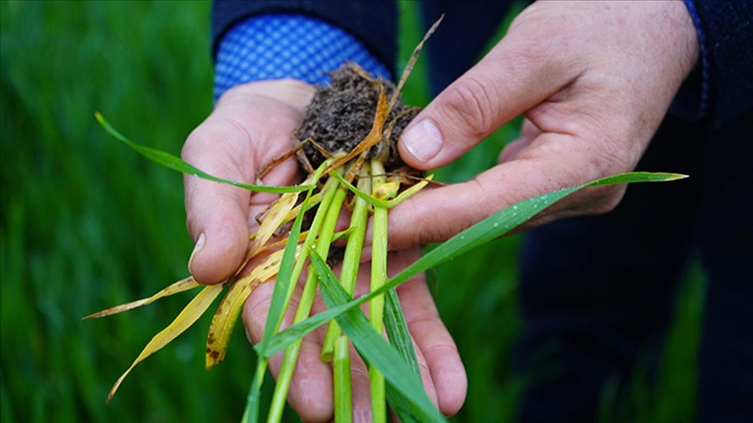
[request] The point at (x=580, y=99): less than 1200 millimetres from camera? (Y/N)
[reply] Y
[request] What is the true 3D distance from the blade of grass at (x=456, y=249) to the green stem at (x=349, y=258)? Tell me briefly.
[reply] roughly 54 millimetres
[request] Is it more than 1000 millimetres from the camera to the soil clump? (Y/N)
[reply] N
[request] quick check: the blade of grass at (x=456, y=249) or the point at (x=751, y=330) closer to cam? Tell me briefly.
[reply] It looks like the blade of grass at (x=456, y=249) is nearer.
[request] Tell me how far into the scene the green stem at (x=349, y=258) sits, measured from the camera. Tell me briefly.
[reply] Maybe 440 millimetres.
